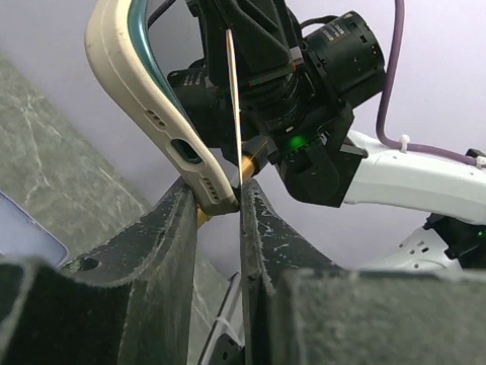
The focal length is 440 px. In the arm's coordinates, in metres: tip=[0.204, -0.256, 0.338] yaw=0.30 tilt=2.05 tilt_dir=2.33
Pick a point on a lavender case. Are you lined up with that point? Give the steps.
Lavender case: pixel (8, 232)
Going straight down, the gripper lands: below the picture
Offset right in the picture ≈ -0.080 m
Offset up in the picture ≈ 0.315 m
Picture right, in the arm's axes = (cos(yaw), sin(yaw)) = (cos(0.30), sin(0.30)) = (0.955, 0.296)
Picture up, in the arm's axes = (-sin(yaw), cos(yaw)) = (-0.296, 0.955)
Move = offset right · picture right + offset up · picture up = -0.080 · (0.955, 0.296) + 0.315 · (-0.296, 0.955) = (-0.170, 0.277) m
Goal = tip + move = (0.204, -0.256) + (-0.170, 0.277) = (0.034, 0.021) m
Distance to move = √((-0.170)² + 0.277²) = 0.325 m
Lined up (within 0.02 m)? 0.325 ≥ 0.02, so no
